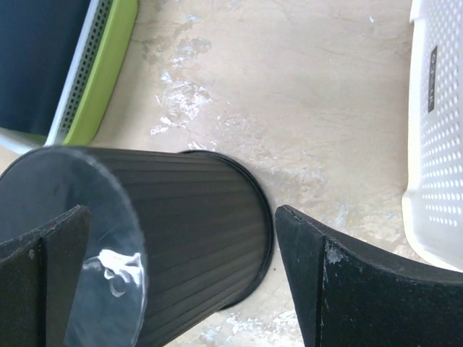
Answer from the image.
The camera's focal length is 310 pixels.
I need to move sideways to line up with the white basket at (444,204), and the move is 21.8cm right.
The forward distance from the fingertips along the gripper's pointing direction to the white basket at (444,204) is 6.2cm.
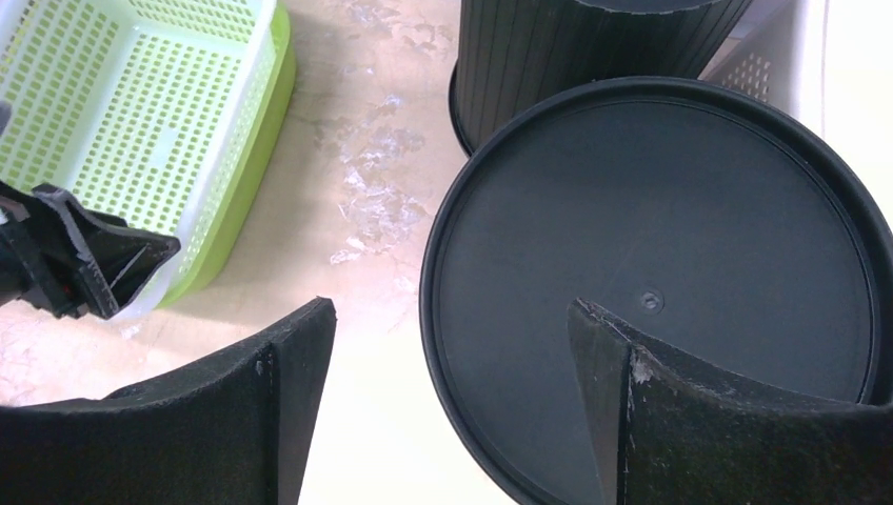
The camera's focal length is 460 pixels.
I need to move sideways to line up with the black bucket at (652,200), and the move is 10.6cm right.
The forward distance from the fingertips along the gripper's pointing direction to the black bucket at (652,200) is 9.2cm.
